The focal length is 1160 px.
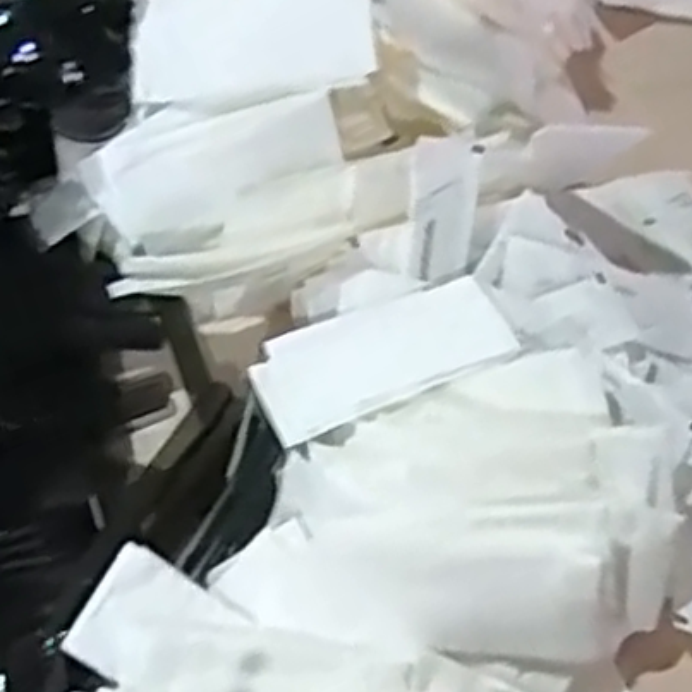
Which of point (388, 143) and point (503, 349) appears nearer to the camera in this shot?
point (503, 349)

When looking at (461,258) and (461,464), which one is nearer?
(461,464)

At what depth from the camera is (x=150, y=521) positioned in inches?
17.41

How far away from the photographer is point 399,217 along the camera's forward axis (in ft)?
1.528

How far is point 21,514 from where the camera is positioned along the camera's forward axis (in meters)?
0.433

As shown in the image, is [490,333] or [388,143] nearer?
[490,333]

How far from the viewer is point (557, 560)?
40.4 cm

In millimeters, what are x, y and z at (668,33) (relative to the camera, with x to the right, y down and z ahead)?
(170, -165, 618)

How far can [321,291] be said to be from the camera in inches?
18.26

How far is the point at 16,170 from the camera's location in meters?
0.479

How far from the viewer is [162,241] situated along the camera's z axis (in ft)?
1.523

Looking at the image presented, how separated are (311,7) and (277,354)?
0.140 metres

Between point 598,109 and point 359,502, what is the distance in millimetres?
283

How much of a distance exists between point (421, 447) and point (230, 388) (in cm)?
9.3

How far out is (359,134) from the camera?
495 mm

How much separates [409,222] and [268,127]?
7.0 cm

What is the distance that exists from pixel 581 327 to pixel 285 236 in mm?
123

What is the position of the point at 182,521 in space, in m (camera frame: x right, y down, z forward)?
(-0.063, 0.067, 0.444)

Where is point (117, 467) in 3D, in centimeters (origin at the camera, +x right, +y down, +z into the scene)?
(-9.0, 4.8, 45.4)

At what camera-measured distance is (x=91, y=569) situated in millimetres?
416

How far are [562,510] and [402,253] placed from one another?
123 millimetres
